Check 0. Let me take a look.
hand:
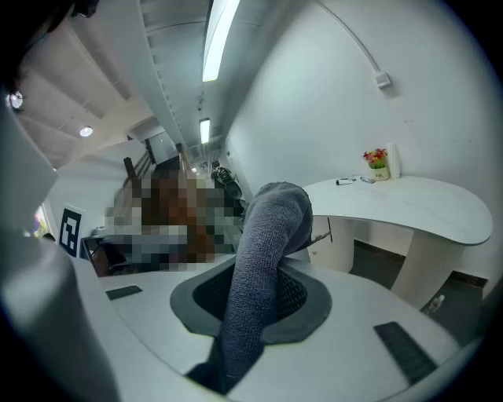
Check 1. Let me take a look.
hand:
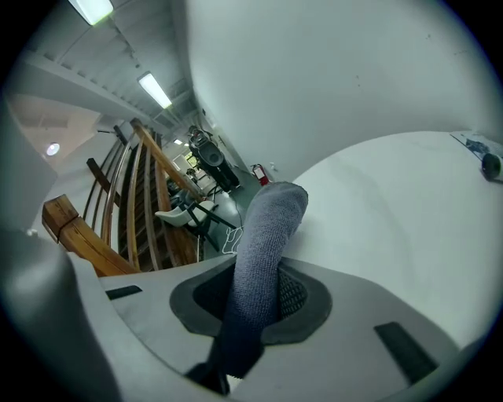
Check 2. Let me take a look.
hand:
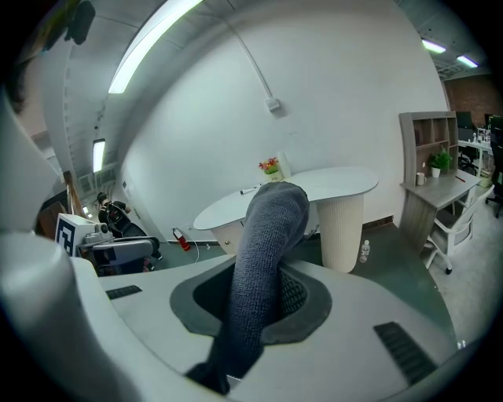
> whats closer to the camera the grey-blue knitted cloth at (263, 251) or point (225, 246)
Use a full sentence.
Of point (225, 246) and the grey-blue knitted cloth at (263, 251), the one nearer the lens is the grey-blue knitted cloth at (263, 251).
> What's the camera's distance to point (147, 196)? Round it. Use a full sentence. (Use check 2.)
The z-distance from the camera to point (147, 196) is 1.9 m.
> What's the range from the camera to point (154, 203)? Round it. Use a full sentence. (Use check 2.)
Along the camera's viewing axis, point (154, 203) is 1.9 m out.
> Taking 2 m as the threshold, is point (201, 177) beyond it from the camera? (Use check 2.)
No.
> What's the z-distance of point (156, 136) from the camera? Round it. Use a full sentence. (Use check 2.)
Along the camera's viewing axis, point (156, 136) is 1.2 m out.
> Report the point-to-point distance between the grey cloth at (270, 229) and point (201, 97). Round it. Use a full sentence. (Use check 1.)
The actual distance between the grey cloth at (270, 229) and point (201, 97) is close to 2.5 m.
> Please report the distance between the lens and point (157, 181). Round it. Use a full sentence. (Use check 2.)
The photo places point (157, 181) at a depth of 1.6 m.
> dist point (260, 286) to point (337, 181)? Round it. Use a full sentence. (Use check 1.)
The 3D distance between point (260, 286) and point (337, 181) comes to 0.2 m.
